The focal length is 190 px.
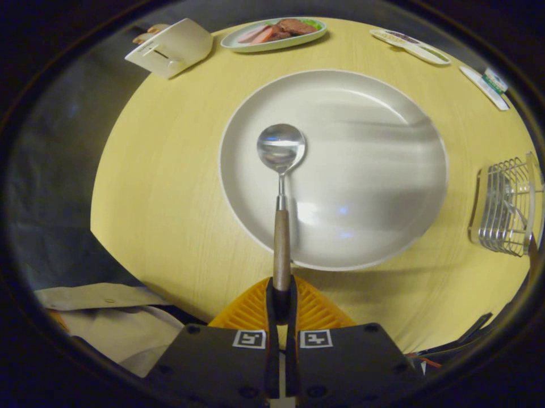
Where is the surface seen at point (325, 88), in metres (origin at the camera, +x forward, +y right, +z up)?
(0.161, 0.055, 0.148)

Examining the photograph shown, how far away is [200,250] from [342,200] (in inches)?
6.80

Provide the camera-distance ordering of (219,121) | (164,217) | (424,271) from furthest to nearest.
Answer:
(164,217)
(219,121)
(424,271)

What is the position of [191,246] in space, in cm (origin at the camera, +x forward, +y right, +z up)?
(21.4, -10.3, -6.0)

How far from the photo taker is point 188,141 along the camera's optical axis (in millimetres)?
226

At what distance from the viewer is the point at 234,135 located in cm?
17.4

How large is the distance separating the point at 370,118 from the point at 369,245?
142mm

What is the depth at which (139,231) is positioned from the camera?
0.838 feet

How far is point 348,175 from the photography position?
15.8 cm

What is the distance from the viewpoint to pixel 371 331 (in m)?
0.054

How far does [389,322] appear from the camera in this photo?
13.3cm

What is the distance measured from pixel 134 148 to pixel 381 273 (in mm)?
455

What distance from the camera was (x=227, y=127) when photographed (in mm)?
168

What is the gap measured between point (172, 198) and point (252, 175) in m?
0.127

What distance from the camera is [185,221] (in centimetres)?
21.8

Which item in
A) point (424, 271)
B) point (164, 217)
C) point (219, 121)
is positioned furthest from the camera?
point (164, 217)

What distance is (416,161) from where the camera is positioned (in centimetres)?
13.2

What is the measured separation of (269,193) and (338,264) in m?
0.096

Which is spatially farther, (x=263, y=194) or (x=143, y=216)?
(x=143, y=216)

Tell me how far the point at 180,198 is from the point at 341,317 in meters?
0.228

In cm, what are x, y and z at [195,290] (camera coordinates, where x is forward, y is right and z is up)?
(21.2, -10.7, -13.3)

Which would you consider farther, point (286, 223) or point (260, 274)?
point (260, 274)

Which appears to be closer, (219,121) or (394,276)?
(394,276)
